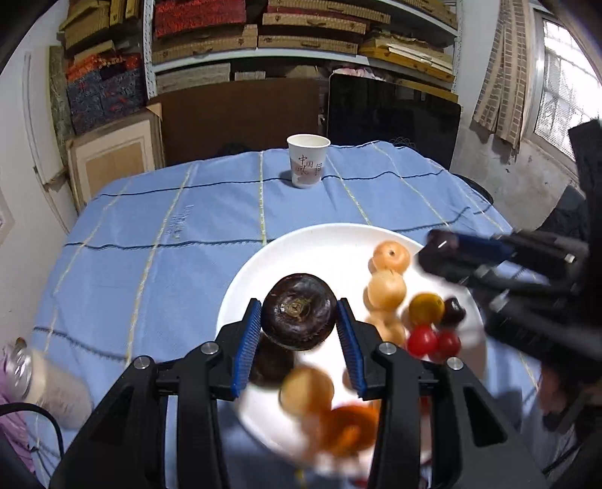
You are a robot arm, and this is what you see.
The width across the large dark brown fruit at pixel (300, 308) works out to 0.038 metres.
The red tomato at pixel (423, 342) lies at roughly 0.168 metres from the camera.
Checking the large dark brown fruit at pixel (300, 308) against the white plate, the farther from the camera turns out to be the white plate.
